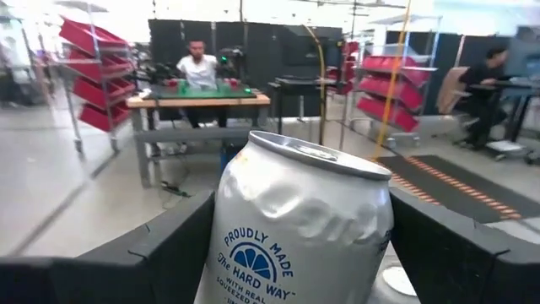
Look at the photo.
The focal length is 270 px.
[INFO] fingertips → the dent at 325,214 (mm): 33
